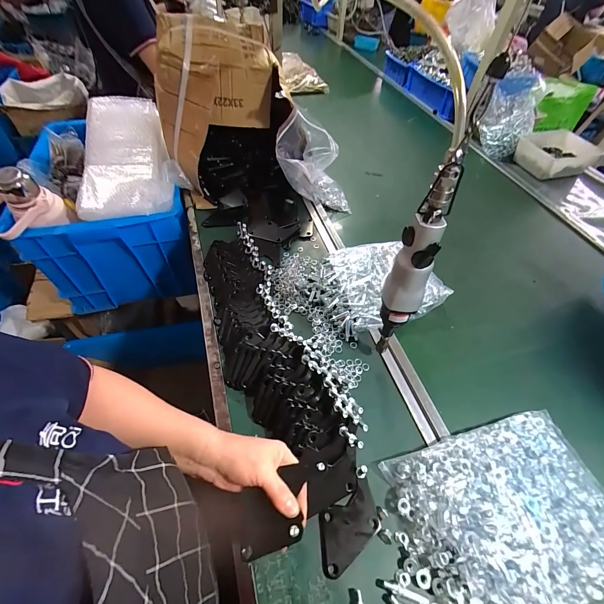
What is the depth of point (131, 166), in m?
0.67
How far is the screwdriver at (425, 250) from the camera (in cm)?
38.9
